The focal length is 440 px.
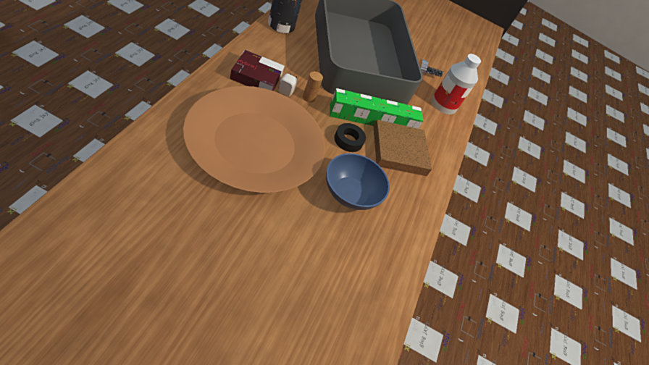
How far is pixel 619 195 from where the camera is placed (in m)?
2.430

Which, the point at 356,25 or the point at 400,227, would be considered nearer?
the point at 400,227

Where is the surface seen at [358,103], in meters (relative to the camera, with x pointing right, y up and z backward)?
(0.066, 0.155, -0.876)

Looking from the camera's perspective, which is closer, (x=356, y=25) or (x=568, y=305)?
(x=356, y=25)

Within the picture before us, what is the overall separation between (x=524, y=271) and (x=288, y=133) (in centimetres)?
149.9

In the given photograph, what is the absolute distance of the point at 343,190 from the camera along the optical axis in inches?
30.87

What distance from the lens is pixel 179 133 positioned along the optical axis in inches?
29.99

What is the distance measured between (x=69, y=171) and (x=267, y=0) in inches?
61.29

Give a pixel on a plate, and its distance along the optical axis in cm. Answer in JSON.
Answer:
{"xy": [253, 139], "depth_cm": 79.7}

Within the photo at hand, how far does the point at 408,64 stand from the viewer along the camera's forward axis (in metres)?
1.022

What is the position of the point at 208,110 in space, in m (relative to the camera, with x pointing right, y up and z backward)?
(-0.208, 0.129, -0.793)

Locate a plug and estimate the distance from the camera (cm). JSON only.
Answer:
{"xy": [287, 85], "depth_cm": 87.2}

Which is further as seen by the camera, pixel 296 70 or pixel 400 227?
pixel 296 70

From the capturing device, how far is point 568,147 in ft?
8.434

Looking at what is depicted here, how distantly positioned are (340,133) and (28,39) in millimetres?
1751

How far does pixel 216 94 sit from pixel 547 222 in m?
1.871

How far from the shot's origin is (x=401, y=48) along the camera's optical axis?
3.511 feet

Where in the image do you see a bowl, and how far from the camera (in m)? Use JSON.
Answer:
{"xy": [357, 182], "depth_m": 0.805}

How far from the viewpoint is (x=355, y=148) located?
2.778 feet

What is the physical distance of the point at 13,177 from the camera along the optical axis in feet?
4.960

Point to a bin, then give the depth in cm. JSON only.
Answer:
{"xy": [366, 48], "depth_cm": 107.5}
